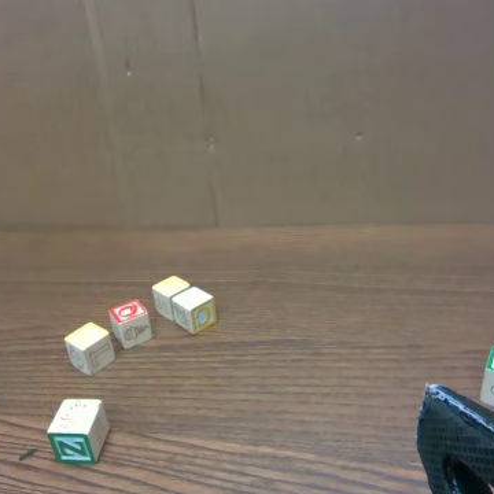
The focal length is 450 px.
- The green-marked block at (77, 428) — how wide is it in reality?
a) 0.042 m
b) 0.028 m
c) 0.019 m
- a)
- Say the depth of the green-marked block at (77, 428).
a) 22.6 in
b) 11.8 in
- b)
